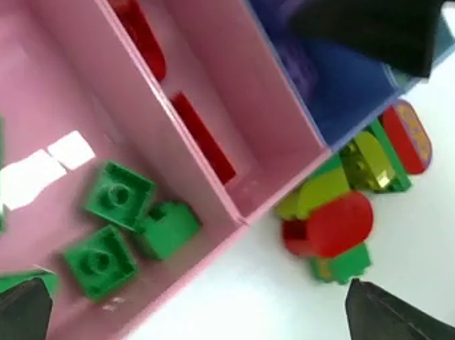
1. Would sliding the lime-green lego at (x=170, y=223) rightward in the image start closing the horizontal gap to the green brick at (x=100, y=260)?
No.
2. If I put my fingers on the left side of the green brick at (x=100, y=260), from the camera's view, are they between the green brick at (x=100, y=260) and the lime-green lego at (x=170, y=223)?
No.
